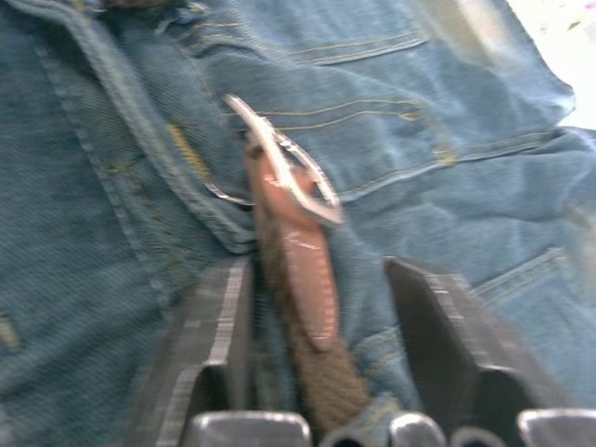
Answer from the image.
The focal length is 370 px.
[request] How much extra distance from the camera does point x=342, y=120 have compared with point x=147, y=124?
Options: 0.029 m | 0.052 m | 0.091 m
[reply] 0.052 m
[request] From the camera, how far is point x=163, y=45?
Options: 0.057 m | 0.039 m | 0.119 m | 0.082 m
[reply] 0.119 m
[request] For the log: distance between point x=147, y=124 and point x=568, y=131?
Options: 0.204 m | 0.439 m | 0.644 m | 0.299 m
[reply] 0.299 m
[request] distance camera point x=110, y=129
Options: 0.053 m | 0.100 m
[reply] 0.100 m
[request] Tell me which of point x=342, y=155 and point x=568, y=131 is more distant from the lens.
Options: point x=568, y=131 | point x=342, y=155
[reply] point x=568, y=131
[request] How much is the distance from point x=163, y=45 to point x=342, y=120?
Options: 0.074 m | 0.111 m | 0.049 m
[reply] 0.074 m
